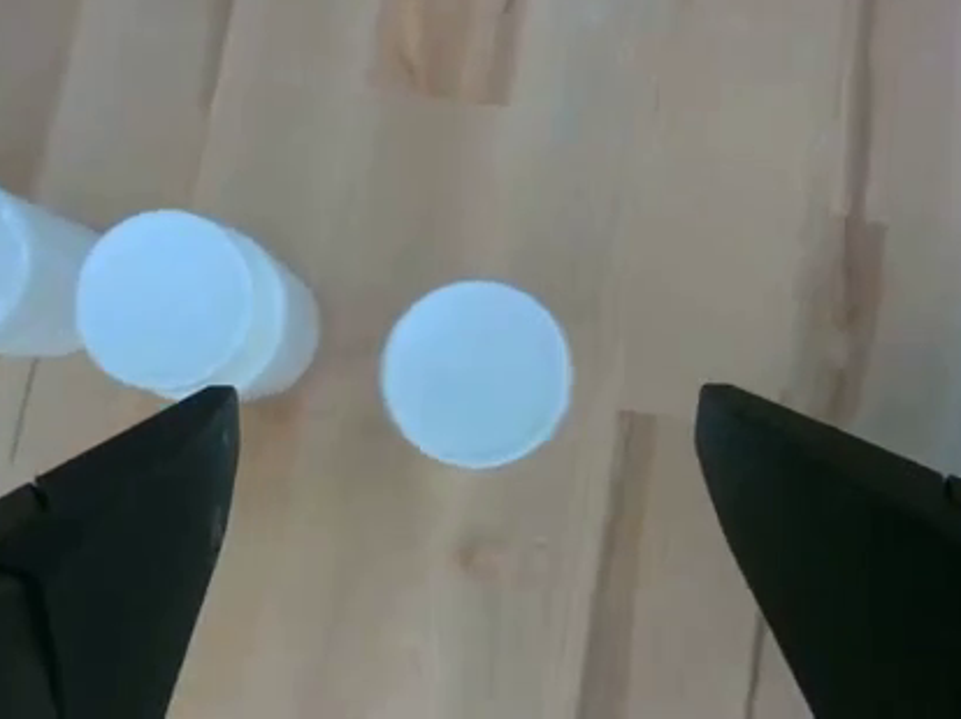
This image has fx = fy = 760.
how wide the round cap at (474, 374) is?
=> approximately 3.6 centimeters
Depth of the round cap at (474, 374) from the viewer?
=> approximately 14.4 centimeters
